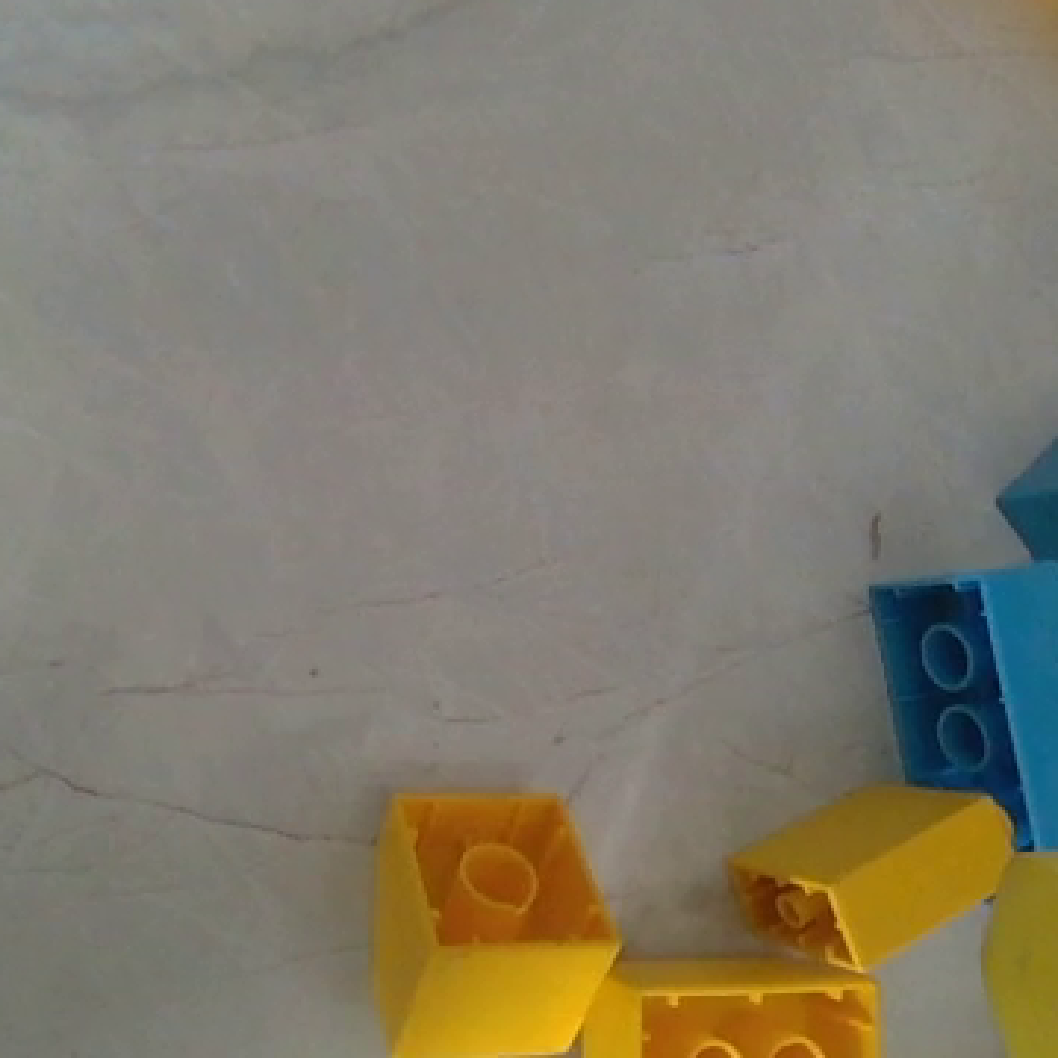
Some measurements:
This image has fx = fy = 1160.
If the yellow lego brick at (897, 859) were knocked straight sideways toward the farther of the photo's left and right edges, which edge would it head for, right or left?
Left.
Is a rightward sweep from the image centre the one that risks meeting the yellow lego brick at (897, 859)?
Yes.
